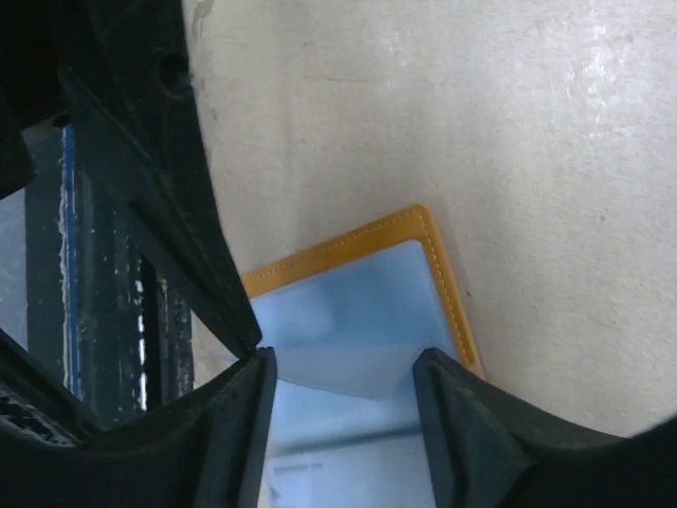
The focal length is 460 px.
In this picture, how far from the camera is the spot at pixel (416, 483)? Roughly is fine.
Answer: 149 mm
Judging by depth only, is the spot at pixel (285, 482) nearer to the viewer than the spot at pixel (630, 274)?
Answer: Nope
Compute the depth of the spot at pixel (138, 96) in camera coordinates. Roughly is fine.
Answer: 93 mm
Check: the spot at pixel (249, 217) nearer than 300 mm to camera?
Answer: Yep
How far does the spot at pixel (285, 482) sit from the spot at pixel (630, 274)? Roughly is fine.
Answer: 144 mm
distance from camera to the spot at pixel (602, 327)? Roughly is fine.
Answer: 138 mm
What is the distance between the camera and the spot at pixel (545, 315)? Roughly is fine.
Answer: 146 mm
